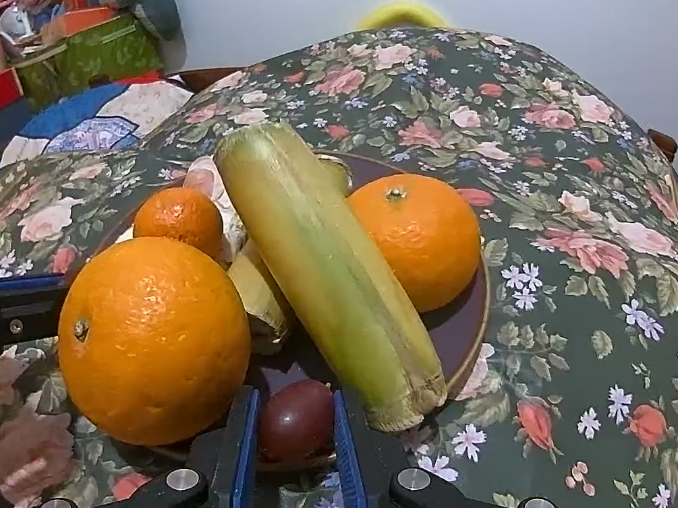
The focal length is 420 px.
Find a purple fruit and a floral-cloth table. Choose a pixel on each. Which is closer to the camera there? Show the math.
Purple fruit: pixel (296, 416), depth ~ 11.4 cm
Floral-cloth table: pixel (606, 257), depth ~ 18.3 cm
Comparison: 11.4 < 18.3
Closer to the camera: purple fruit
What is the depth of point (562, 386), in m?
0.14
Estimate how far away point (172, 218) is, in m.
0.15
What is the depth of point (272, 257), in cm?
13.3
